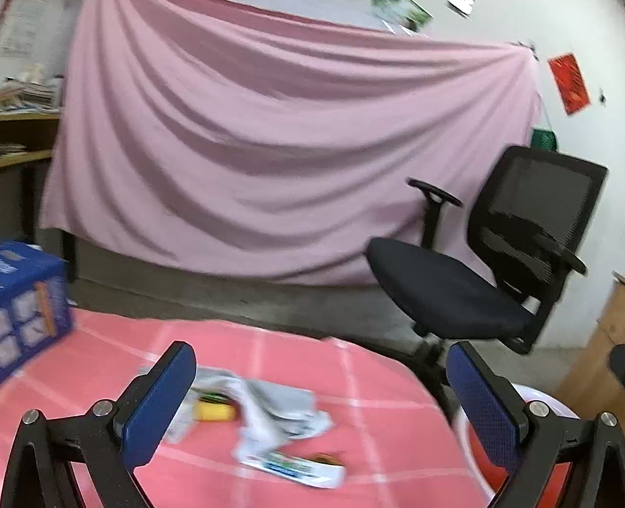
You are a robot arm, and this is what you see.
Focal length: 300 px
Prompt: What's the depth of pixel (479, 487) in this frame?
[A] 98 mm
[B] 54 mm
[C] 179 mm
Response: [C]

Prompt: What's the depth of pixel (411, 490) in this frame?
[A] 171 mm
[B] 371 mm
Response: [A]

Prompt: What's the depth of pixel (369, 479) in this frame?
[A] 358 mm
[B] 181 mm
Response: [B]

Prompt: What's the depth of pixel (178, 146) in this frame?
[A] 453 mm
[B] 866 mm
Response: [B]

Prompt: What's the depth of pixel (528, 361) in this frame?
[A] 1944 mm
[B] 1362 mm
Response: [B]

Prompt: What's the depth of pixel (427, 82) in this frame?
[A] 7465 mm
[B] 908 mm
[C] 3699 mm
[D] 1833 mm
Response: [B]

